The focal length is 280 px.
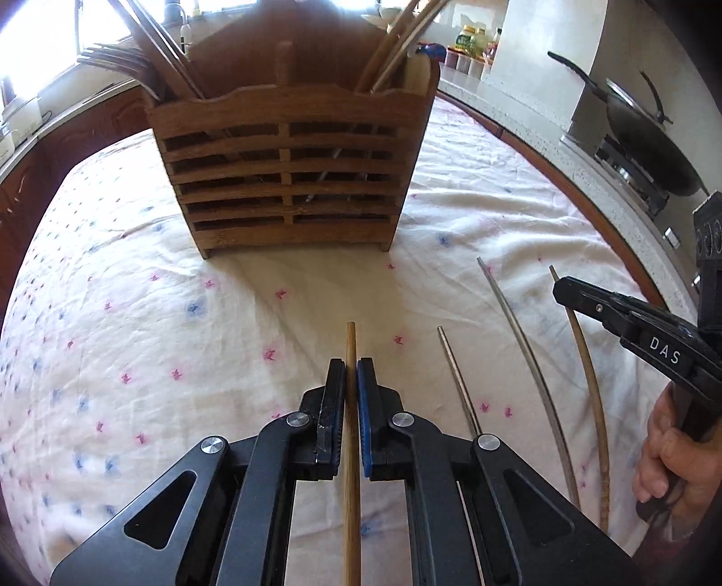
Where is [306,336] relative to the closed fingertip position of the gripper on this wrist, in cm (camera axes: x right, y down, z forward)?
(-2.3, -1.1, 2.7)

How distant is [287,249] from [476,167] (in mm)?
278

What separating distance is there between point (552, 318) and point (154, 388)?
0.288 m

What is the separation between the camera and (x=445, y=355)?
0.521ft

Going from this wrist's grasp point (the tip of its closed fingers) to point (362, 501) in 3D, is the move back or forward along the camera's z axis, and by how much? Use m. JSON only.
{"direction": "back", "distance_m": 0.022}

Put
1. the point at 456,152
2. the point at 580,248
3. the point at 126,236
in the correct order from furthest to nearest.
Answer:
the point at 456,152
the point at 580,248
the point at 126,236

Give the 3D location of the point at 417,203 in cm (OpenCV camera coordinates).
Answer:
(6.5, -8.5, 24.1)

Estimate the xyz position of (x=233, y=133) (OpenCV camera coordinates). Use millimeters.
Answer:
(-57, -82, 114)

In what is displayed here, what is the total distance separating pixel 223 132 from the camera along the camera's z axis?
113 mm

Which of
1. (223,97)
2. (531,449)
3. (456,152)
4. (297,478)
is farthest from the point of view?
(456,152)

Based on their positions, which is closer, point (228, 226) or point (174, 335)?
point (174, 335)

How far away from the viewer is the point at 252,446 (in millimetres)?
65

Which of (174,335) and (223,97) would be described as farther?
(174,335)

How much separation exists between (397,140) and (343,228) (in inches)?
2.74

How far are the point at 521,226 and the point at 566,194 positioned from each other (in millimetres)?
224

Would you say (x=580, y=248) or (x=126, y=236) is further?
(x=580, y=248)

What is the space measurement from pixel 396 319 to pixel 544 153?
0.443 meters

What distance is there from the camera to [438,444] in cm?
6.2

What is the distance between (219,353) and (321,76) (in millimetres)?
181

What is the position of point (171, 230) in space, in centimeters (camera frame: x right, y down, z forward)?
(-14.7, -5.5, 19.5)

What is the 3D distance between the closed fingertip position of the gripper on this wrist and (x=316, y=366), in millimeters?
24

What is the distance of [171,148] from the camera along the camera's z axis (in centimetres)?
11.1

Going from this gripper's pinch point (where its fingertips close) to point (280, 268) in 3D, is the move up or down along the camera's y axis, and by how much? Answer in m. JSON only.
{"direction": "up", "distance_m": 0.053}

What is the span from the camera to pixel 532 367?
0.158 m

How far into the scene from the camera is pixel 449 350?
6.31 inches

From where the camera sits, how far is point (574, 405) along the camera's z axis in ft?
0.462

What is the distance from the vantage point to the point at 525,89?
1.731ft
